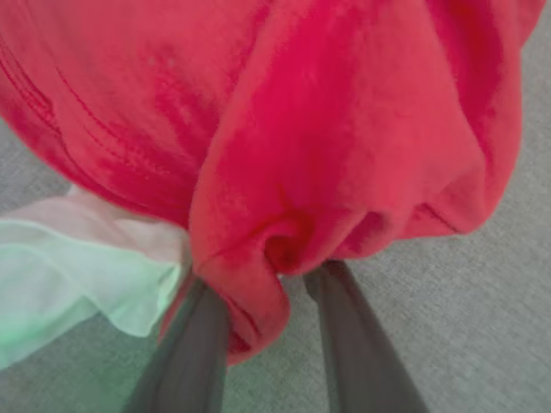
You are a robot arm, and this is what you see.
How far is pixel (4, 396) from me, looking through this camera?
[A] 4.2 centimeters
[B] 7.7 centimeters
[B]
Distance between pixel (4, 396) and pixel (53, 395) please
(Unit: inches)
0.6 inches
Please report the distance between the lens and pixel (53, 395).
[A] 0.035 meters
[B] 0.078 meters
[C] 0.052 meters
[B]
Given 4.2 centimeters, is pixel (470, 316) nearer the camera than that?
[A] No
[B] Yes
[A]
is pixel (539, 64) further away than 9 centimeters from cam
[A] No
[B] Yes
[B]
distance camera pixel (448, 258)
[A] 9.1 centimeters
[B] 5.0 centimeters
[A]
